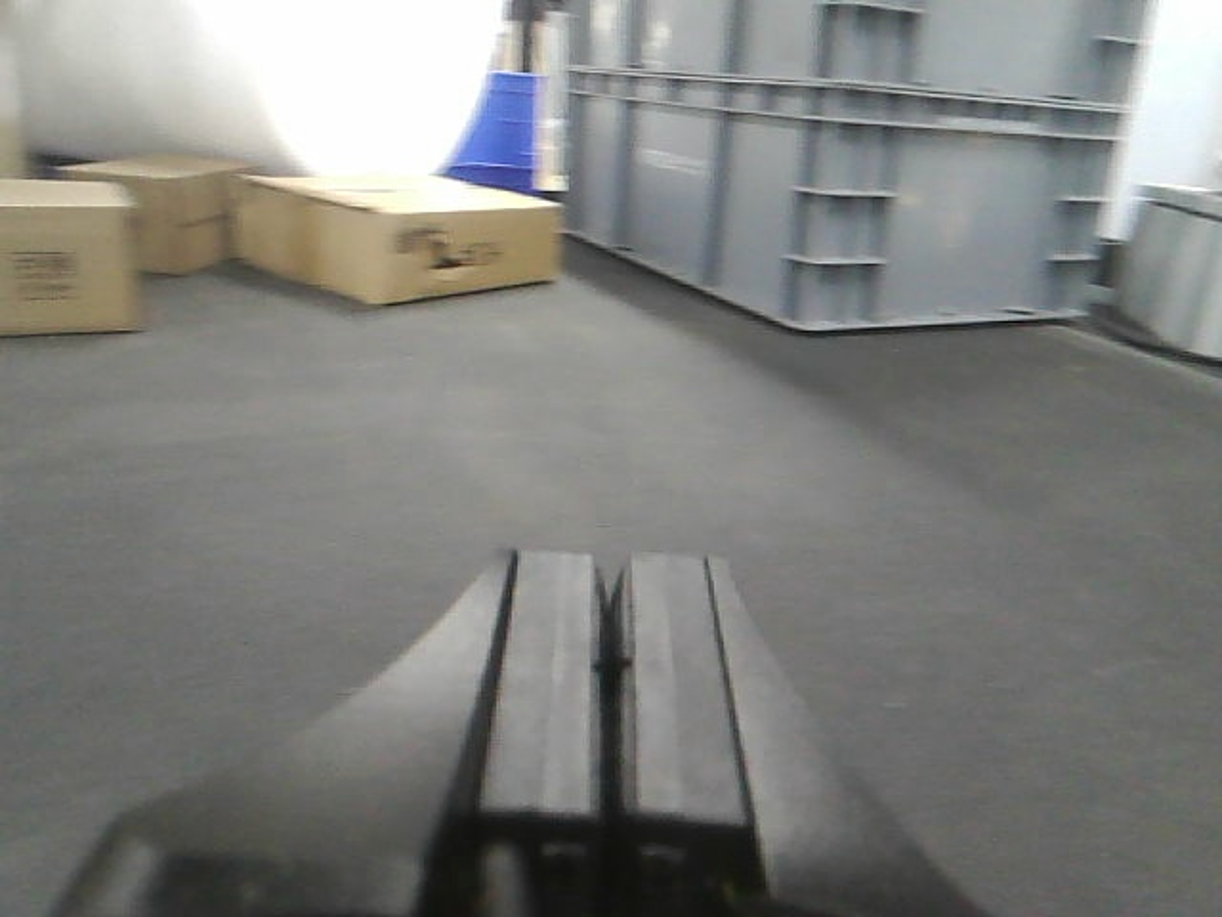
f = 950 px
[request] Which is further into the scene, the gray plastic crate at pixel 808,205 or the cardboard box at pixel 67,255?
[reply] gray plastic crate
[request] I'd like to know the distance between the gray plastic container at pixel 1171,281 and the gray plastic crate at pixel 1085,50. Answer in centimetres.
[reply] 27.4
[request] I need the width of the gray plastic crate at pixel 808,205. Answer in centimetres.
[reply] 21.3
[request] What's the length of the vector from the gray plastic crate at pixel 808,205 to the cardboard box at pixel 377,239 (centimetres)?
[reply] 38.6
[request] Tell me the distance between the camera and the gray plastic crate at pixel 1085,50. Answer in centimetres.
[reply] 92.0
